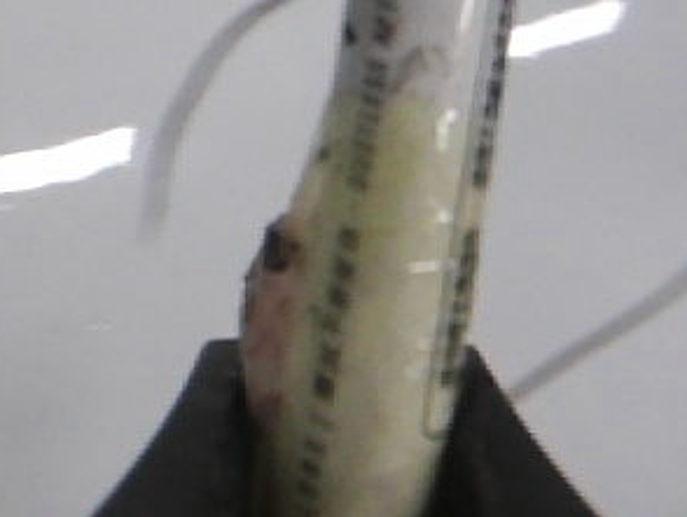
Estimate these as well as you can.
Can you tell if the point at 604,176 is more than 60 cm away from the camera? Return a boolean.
False

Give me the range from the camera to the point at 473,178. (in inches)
It's roughly 3.5 in from the lens.

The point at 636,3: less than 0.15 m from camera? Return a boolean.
False

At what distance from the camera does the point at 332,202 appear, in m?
About 0.090 m from the camera.

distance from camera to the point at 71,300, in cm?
24.6 cm or so.

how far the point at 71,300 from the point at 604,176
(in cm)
Roughly 15.6 cm.

